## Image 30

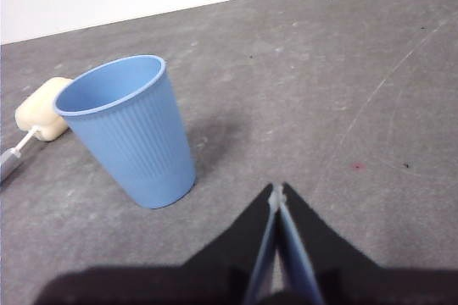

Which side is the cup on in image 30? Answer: left
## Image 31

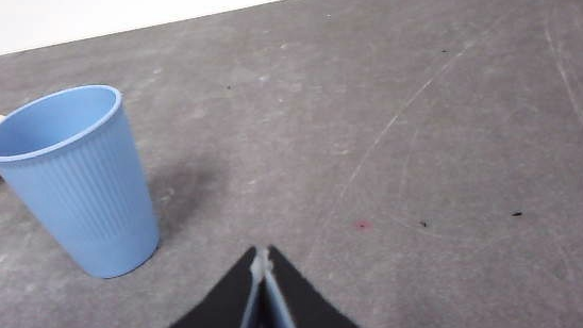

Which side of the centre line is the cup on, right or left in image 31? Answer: left
